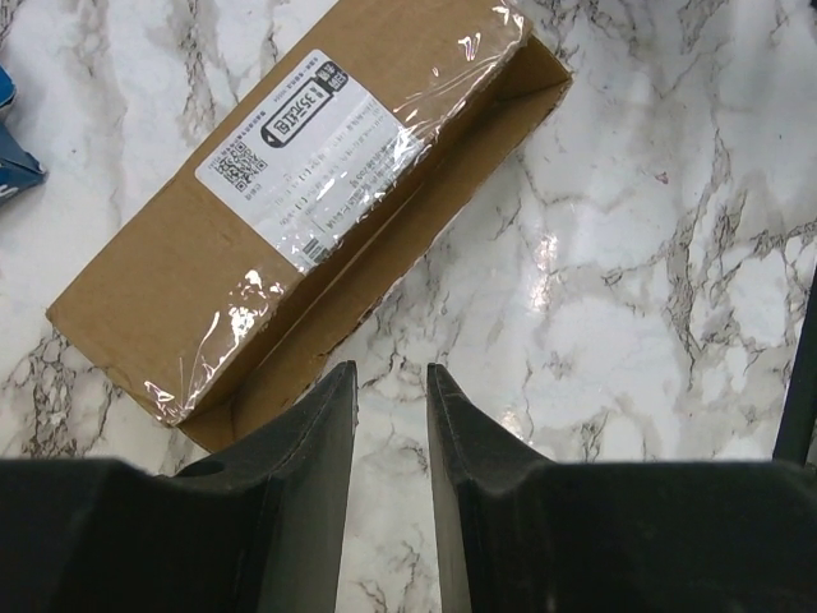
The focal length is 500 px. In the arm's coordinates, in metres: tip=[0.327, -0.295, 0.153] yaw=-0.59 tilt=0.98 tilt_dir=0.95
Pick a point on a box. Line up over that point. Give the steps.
Box: at (213, 281)
Spot straight below the gripper: (389, 371)
Error right in the picture ~ -0.072 m
Error up in the picture ~ 0.037 m
Picture right, in the arm's axes = (cos(yaw), sin(yaw)) = (cos(-0.59), sin(-0.59)) = (0.831, -0.556)
Picture up, in the arm's axes = (-sin(yaw), cos(yaw)) = (0.556, 0.831)
Move = error right * picture right + error up * picture up = -0.072 * (0.831, -0.556) + 0.037 * (0.556, 0.831) = (-0.039, 0.071) m
Target = tip + move = (0.327, -0.295) + (-0.039, 0.071) = (0.288, -0.224) m
Length of the move = sqrt((-0.039)**2 + 0.071**2) = 0.081 m
Lined up before moving (within 0.02 m)? 0.081 >= 0.02, so no
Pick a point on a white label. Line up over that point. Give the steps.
White label: at (319, 152)
Spot straight below the gripper: (389, 371)
Error right in the picture ~ -0.030 m
Error up in the picture ~ 0.091 m
Picture right, in the arm's axes = (cos(yaw), sin(yaw)) = (cos(-0.59), sin(-0.59)) = (0.831, -0.556)
Picture up, in the arm's axes = (-sin(yaw), cos(yaw)) = (0.556, 0.831)
Move = error right * picture right + error up * picture up = -0.030 * (0.831, -0.556) + 0.091 * (0.556, 0.831) = (0.026, 0.092) m
Target = tip + move = (0.327, -0.295) + (0.026, 0.092) = (0.353, -0.203) m
Length of the move = sqrt(0.026**2 + 0.092**2) = 0.096 m
Lined up before moving (within 0.02 m)? 0.096 >= 0.02, so no
